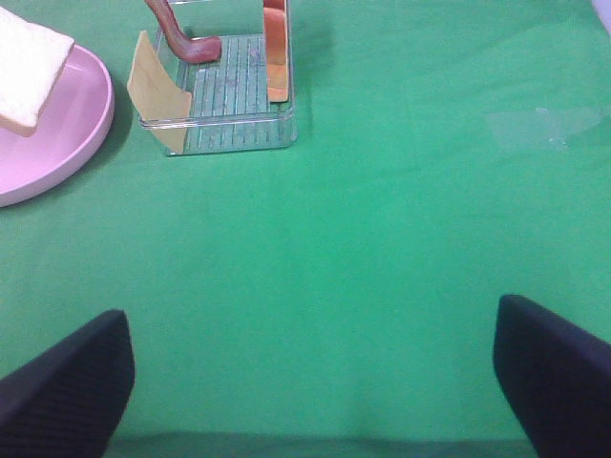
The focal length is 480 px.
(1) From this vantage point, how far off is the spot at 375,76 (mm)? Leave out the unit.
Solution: 481
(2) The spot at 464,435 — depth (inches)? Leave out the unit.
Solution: 11.7
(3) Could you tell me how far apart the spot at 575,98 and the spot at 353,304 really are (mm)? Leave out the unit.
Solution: 292
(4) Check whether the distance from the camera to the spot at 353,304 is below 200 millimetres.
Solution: nope
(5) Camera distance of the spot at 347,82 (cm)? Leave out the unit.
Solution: 47.9
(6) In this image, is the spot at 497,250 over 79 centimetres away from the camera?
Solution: nope
